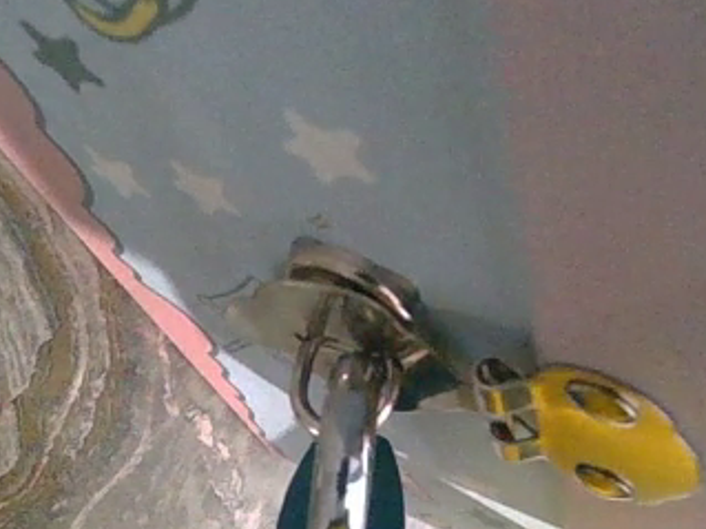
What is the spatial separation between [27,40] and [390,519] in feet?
0.179

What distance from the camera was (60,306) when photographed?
102 millimetres

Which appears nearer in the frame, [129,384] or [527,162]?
[527,162]

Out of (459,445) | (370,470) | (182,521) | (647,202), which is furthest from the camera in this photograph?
(182,521)

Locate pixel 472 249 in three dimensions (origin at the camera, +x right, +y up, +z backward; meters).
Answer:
(0.009, 0.001, -0.067)

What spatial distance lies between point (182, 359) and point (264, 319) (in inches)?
1.22

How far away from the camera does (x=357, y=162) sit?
0.066m

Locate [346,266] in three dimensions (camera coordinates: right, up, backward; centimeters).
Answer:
(-0.1, 0.0, -7.9)

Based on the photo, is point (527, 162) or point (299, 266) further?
point (299, 266)

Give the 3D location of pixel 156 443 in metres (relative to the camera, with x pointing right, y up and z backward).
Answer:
(-0.029, -0.026, -0.125)

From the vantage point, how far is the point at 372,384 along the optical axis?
8.4 centimetres

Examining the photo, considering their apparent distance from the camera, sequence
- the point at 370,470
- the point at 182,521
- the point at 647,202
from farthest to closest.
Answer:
the point at 182,521
the point at 370,470
the point at 647,202

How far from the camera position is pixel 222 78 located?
0.065 metres

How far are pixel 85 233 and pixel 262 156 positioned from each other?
39mm

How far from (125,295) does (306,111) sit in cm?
5.6

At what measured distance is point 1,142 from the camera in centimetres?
8.8

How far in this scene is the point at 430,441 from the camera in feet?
0.361

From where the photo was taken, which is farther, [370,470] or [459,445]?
[459,445]

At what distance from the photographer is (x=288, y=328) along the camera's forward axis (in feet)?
0.320

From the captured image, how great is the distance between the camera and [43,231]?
96 mm

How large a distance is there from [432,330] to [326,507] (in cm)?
1.9

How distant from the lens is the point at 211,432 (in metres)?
0.137
